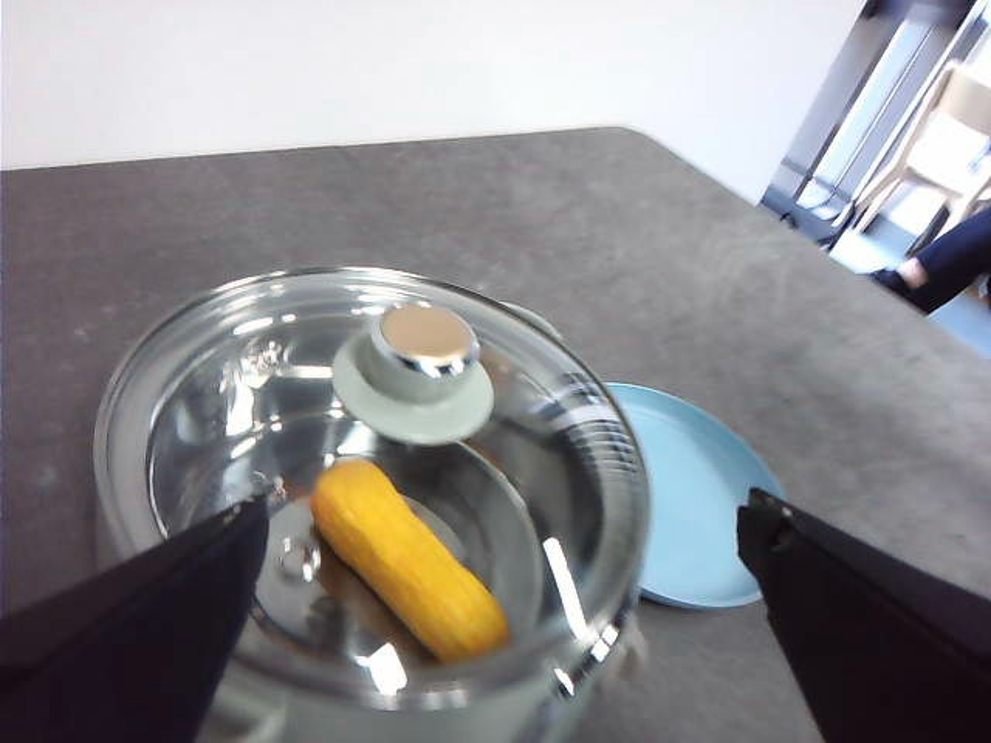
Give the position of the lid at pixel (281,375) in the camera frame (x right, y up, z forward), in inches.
(-4.5, -0.1, 14.1)

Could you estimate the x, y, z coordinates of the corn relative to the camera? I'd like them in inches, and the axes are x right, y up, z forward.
(-2.8, -2.9, 13.8)

